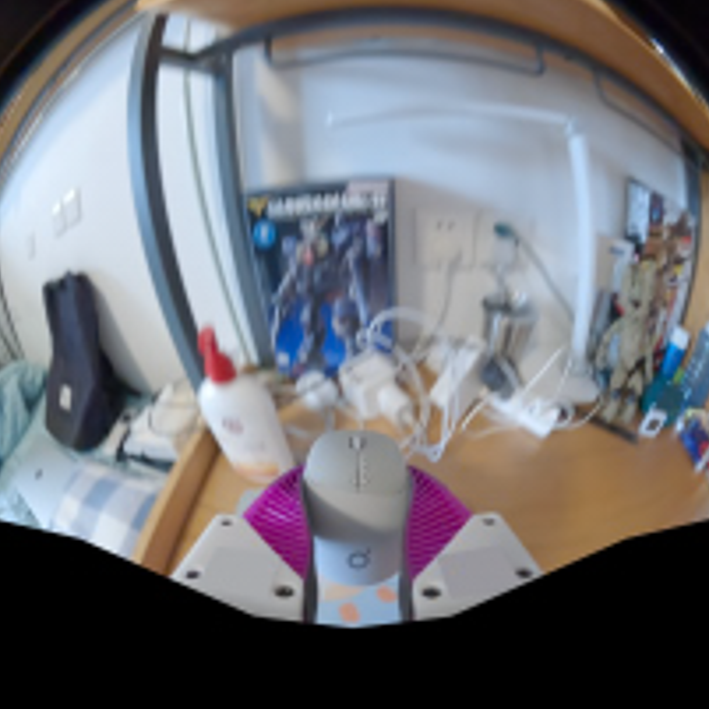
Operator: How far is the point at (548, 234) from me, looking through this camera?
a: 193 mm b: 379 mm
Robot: b
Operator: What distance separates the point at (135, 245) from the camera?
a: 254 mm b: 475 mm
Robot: b
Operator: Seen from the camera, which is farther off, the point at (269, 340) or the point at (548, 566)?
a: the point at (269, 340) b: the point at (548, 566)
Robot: a
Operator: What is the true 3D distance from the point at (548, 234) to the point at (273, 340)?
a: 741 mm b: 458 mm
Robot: b
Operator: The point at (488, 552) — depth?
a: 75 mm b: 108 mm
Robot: a
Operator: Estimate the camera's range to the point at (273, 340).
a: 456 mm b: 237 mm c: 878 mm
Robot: a
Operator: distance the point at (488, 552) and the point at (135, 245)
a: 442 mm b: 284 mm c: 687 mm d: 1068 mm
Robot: c
